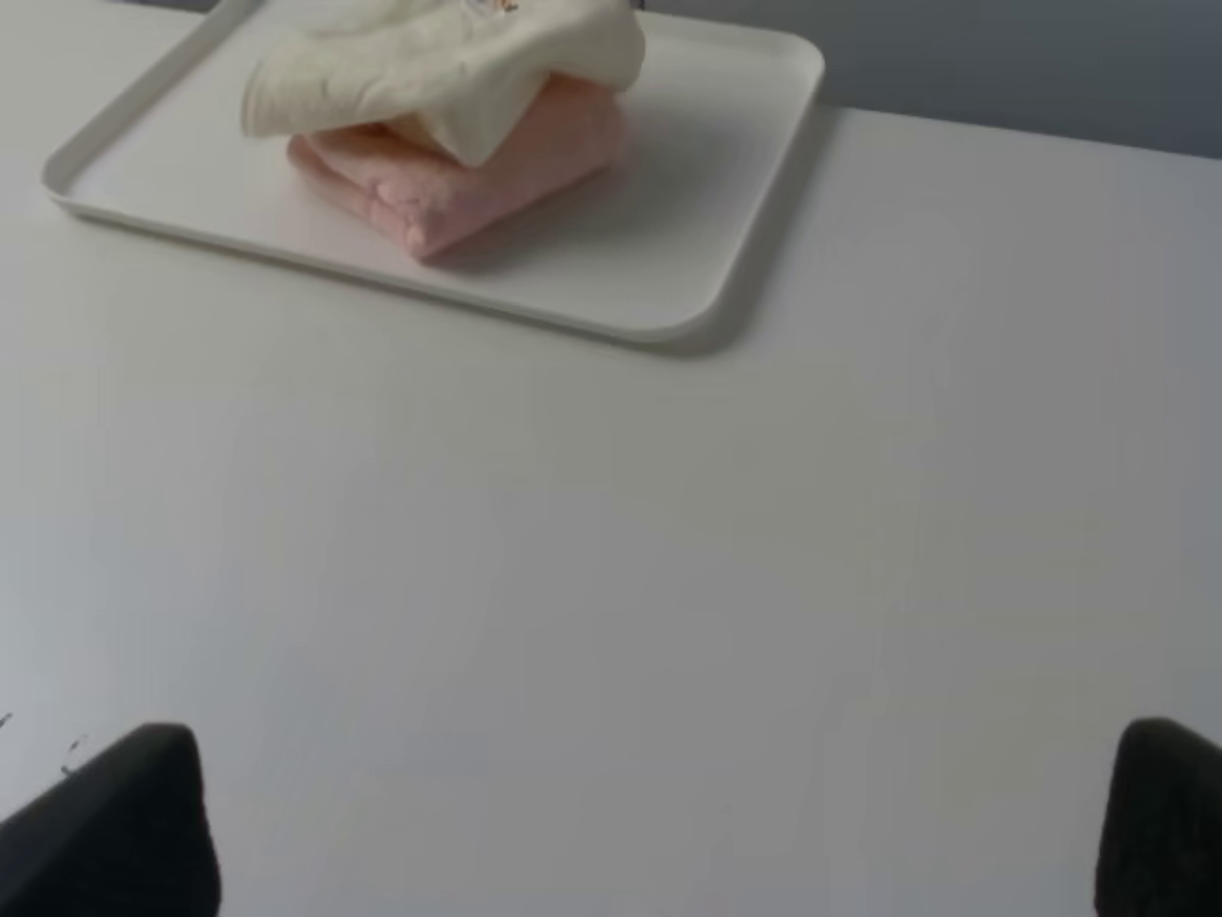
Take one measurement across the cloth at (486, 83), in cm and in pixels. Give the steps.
Actual span ≈ 17.6 cm
Opposite edges: (249, 83), (632, 83)
Span in pixels = 632 - 249 = 383 px
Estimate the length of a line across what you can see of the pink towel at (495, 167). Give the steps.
Actual span ≈ 14.9 cm
Opposite edges: (333, 204), (625, 138)
Span in pixels = √((625 - 333)² + (204 - 138)²) = 299 px
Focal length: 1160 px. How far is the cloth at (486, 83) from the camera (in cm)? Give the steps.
Depth = focal length · actual span / span in pixels = 1160 · 17.6 / 383 = 53.3 cm
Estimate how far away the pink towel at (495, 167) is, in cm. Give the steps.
Depth = focal length · actual span / span in pixels = 1160 · 14.9 / 299 = 57.8 cm
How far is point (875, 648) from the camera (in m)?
0.425
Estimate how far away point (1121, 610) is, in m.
0.435
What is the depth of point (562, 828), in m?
0.383
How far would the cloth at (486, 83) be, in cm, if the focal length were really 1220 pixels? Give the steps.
Depth = focal length · actual span / span in pixels = 1220 · 17.6 / 383 = 56.1 cm
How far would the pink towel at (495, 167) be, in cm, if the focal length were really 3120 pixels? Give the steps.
Depth = focal length · actual span / span in pixels = 3120 · 14.9 / 299 = 155.5 cm
